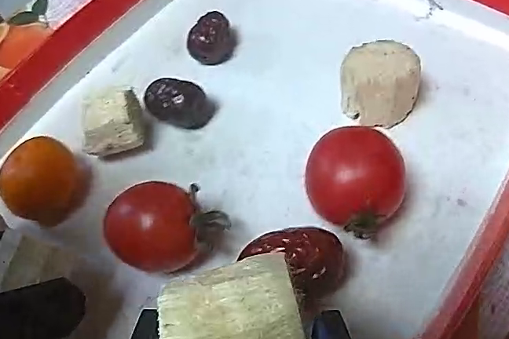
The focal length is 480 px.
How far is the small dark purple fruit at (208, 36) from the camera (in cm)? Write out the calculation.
Physical size ≈ 2.1 cm
Endpoints: (194, 25), (232, 54)
Size in the image = √((232 - 194)² + (54 - 25)²) = 48 px
Depth = focal length × physical size / size in the image = 480 × 2.1 / 48 = 21.0 cm
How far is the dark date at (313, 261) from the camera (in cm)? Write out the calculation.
Physical size ≈ 2.8 cm
Endpoints: (265, 234), (343, 279)
Size in the image = √((343 - 265)² + (279 - 234)²) = 90 px
Depth = focal length × physical size / size in the image = 480 × 2.8 / 90 = 14.9 cm
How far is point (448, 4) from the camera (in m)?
0.196
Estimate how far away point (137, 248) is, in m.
0.146
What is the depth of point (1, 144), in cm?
21.2
